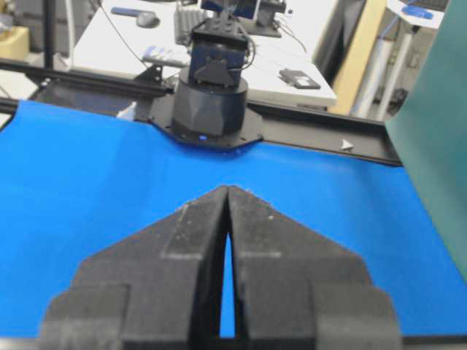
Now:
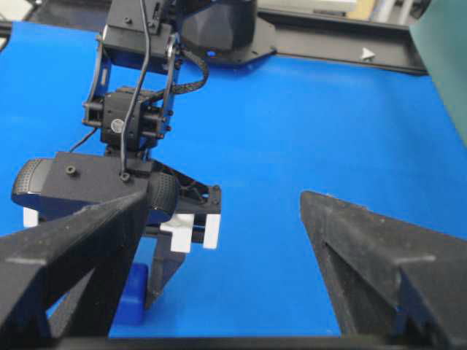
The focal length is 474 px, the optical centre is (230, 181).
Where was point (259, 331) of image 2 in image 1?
out of view
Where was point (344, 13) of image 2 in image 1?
[325, 108]
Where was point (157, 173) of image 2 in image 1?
moved
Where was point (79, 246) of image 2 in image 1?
on the gripper
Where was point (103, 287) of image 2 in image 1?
on the gripper
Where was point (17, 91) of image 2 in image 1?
[18, 163]
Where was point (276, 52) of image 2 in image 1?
[262, 140]
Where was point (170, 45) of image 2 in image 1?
moved
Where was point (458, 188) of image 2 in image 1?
[432, 272]
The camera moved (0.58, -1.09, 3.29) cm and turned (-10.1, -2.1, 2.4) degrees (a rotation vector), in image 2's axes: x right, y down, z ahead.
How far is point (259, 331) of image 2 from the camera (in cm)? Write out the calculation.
Match in image 1: out of view, so can't triangulate
Depth ≈ 40.9 cm
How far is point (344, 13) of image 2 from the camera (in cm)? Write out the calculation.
Match in image 1: (325, 108)
Lens distortion: small
With the camera's turn undone = (325, 108) rotated by (10.1, 2.1, -2.4) degrees = (343, 14)
Disparity in x = 343 - 344 = -1 px, too small to triangulate
Depth ≈ 119.2 cm
